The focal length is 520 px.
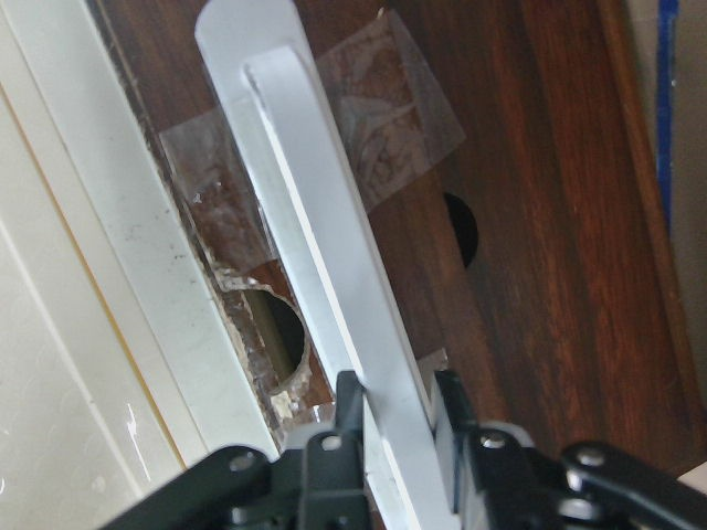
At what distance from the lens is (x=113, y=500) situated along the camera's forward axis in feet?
0.70

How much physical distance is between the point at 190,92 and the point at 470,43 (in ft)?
0.35

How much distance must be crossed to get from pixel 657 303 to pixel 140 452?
0.768 feet

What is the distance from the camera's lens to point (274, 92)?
122 mm

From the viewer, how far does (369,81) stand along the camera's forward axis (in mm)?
194

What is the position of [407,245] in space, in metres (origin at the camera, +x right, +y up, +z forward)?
(0.018, 0.007, 0.208)

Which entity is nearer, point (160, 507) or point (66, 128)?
point (160, 507)

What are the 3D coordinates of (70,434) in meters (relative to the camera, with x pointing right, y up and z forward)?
(-0.117, -0.068, 0.205)

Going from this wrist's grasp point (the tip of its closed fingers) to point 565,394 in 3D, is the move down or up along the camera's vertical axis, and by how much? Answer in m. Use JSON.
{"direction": "down", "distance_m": 0.021}

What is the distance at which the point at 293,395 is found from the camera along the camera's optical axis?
0.21 metres

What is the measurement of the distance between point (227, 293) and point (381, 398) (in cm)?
8.5

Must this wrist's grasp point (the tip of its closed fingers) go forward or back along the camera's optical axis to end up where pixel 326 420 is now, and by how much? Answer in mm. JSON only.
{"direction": "forward", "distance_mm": 59}

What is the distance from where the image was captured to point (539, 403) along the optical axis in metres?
0.23

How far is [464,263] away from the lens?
0.21m

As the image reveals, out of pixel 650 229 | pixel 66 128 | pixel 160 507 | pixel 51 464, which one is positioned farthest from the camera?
pixel 650 229

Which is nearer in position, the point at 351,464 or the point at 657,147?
the point at 351,464

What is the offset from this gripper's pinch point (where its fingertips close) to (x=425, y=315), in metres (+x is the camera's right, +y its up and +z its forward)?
(0.015, 0.017, 0.055)

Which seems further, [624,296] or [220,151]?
[624,296]

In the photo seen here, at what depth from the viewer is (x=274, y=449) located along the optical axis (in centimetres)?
22.0

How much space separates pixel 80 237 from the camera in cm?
19.3

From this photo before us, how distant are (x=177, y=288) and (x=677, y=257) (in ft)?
0.72

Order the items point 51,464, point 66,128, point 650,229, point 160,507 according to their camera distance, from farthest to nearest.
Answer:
point 650,229
point 51,464
point 66,128
point 160,507

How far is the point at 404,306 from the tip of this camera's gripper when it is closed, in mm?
57

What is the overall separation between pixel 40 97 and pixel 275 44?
10.3 centimetres

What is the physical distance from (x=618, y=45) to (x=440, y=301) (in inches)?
5.02

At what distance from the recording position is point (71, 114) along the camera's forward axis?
18.5 centimetres

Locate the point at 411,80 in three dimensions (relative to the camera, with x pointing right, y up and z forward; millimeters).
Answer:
(19, 70, 197)
